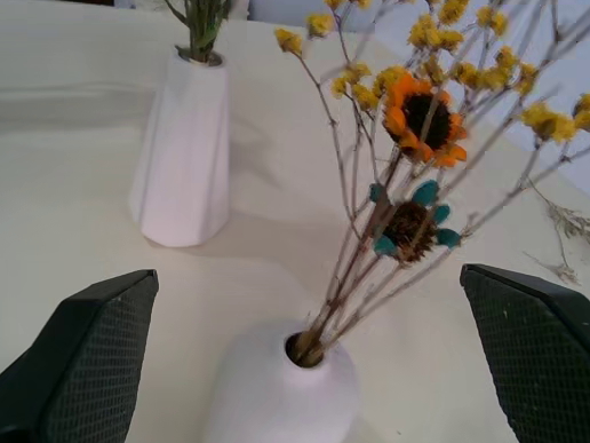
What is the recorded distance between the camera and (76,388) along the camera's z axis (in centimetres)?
6.1

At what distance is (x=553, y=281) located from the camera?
0.461 m

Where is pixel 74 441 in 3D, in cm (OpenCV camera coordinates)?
(-3.0, 3.0, 6.0)

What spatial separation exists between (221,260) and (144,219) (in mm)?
68

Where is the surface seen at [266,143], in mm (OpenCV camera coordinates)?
(-31, -87, 513)

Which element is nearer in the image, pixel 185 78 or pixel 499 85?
pixel 499 85

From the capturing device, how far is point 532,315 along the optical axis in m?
0.077

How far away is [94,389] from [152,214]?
0.938 feet

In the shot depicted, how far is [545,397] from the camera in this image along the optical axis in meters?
0.074

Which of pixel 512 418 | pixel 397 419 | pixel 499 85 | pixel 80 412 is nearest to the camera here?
pixel 80 412

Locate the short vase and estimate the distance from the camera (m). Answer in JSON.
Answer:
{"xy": [278, 418], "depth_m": 0.193}

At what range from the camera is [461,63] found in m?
0.192

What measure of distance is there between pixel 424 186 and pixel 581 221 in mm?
483

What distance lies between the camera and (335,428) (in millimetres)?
199

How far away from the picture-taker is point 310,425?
0.635ft

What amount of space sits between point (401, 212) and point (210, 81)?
171mm

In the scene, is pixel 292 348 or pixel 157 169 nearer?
pixel 292 348

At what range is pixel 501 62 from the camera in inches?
7.76
